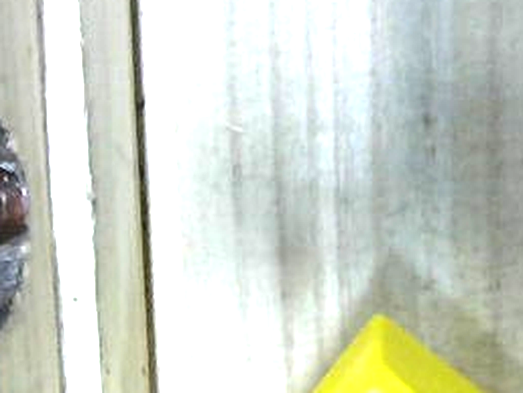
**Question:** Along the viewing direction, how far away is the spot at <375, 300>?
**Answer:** Around 236 millimeters.

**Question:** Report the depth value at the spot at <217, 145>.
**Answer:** Around 235 millimeters.

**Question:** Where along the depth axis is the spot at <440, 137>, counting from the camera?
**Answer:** Around 228 millimeters.

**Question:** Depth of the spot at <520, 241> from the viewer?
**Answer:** Around 228 millimeters.

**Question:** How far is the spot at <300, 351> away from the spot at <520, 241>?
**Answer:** Around 62 millimeters.

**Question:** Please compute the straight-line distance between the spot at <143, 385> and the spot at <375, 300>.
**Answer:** Around 61 millimeters.

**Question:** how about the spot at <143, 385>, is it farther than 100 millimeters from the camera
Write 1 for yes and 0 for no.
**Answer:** 1

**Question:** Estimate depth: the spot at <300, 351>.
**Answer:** Around 240 millimeters.

